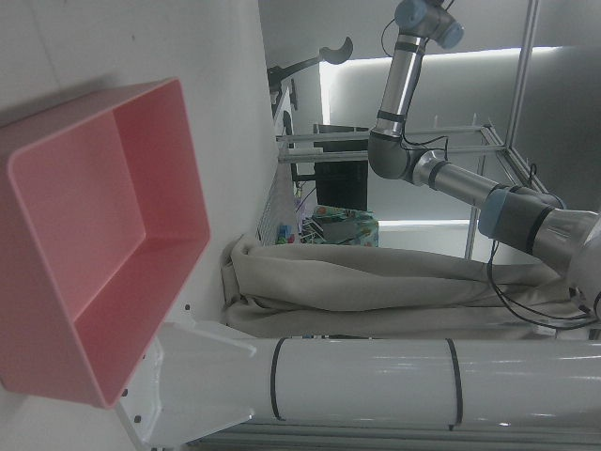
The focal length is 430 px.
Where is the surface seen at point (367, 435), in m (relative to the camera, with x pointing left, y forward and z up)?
(-0.114, 0.760, -0.371)

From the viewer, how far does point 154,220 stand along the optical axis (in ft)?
2.13

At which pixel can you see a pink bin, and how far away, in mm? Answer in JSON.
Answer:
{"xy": [95, 255], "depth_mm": 530}

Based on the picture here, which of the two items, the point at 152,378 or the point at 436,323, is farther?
the point at 436,323

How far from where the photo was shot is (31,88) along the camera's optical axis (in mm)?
433

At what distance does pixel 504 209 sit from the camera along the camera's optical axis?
3.153 feet

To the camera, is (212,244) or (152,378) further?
(212,244)

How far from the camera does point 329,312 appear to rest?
3.355ft

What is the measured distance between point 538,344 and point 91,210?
2.118 ft

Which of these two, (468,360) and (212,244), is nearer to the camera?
(468,360)

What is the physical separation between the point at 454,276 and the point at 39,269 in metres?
0.95

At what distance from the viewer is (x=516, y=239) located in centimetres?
94.8

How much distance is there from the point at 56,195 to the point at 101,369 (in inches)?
7.48

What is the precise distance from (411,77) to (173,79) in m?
0.82

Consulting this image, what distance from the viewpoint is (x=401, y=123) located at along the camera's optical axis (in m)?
1.23

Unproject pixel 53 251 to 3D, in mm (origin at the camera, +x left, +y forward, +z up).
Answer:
(263, 459, -29)

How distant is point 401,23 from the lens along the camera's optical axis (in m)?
1.13

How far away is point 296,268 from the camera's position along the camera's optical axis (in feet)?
3.30
